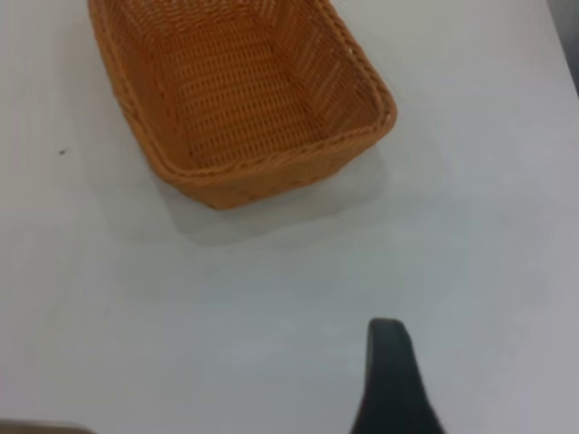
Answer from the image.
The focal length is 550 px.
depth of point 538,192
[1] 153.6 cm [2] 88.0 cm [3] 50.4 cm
3
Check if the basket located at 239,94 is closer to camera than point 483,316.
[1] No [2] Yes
1
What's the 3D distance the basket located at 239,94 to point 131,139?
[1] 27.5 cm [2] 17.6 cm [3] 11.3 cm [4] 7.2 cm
3
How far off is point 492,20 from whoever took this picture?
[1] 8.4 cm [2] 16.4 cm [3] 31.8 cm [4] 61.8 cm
4
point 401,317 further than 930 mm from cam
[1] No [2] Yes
1
